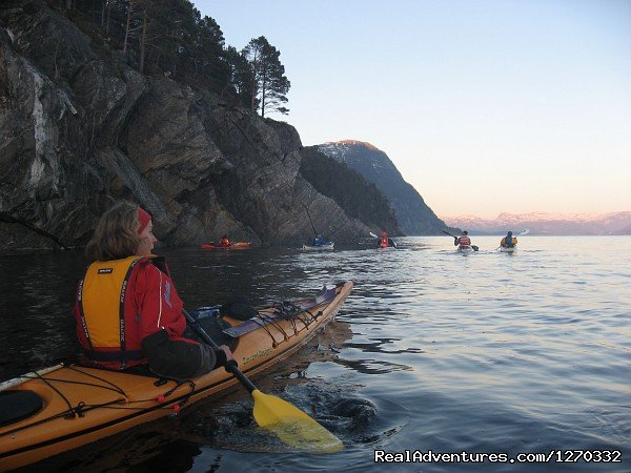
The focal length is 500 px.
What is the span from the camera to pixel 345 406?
18.3ft

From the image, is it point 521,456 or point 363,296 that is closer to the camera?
point 521,456

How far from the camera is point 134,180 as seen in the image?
118 ft

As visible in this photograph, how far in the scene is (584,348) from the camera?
834cm

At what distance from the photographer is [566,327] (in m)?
10.1

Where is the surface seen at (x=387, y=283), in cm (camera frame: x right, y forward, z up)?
(260, 1797, -169)

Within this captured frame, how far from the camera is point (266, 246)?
46.9m

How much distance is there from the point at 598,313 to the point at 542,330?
295 centimetres

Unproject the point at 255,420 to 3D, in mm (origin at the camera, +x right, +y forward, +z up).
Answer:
(-632, 5207, -1928)

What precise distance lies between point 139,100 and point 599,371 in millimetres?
39034

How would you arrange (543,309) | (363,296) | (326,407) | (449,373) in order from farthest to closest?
(363,296), (543,309), (449,373), (326,407)

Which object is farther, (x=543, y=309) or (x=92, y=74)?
(x=92, y=74)

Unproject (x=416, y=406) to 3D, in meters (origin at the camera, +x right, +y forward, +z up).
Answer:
(1.15, 5.67, -1.93)

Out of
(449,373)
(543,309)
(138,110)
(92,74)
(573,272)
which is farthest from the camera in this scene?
(138,110)

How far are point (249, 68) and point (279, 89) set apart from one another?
4458 millimetres

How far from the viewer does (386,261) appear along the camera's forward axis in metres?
29.3

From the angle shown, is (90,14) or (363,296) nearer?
(363,296)

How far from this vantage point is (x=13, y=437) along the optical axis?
3820mm

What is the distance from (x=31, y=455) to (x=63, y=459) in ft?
1.05

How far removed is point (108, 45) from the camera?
125 ft

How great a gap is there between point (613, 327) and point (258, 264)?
16538 millimetres

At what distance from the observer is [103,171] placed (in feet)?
106

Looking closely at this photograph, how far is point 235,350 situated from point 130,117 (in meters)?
36.9
